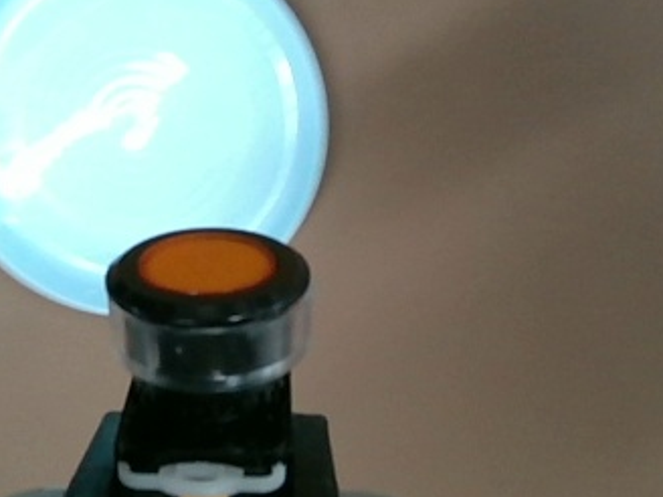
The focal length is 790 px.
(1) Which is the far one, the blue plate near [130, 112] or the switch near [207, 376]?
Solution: blue plate
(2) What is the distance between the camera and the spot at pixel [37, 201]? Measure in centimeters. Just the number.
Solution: 37
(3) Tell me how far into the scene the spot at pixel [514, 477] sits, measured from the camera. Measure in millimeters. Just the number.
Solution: 439
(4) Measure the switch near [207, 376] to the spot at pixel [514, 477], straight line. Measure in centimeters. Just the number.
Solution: 35
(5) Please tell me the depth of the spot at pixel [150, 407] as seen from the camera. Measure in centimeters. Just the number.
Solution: 13
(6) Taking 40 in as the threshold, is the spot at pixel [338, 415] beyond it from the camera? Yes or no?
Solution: No
